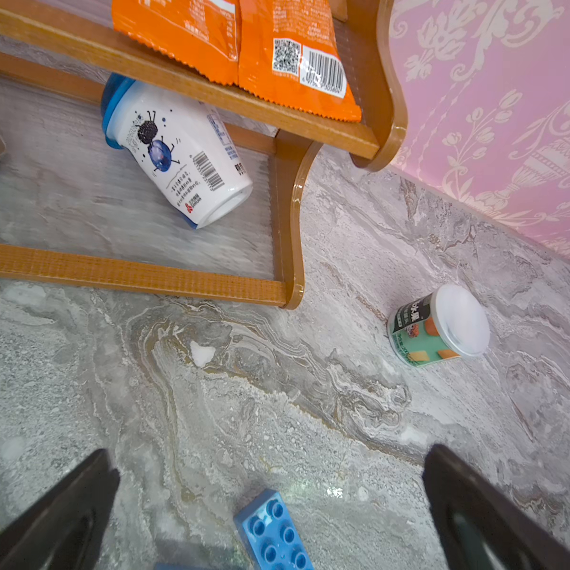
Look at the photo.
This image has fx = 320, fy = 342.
Prompt: What do the fingertips have to move, sideways, up/down and forward/back, to reach the rack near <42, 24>?
Response: left 9.1cm / up 11.6cm / forward 9.4cm

Prompt: What is the depth gap between the gripper fingertips and the blue lego strip near <272, 543>, along the approach direction only?
Response: approx. 5.3cm

Prompt: To center the blue lego strip near <272, 543> on the gripper's axis, what sideways and vertical motion is required?
Response: right 0.1cm / down 15.3cm

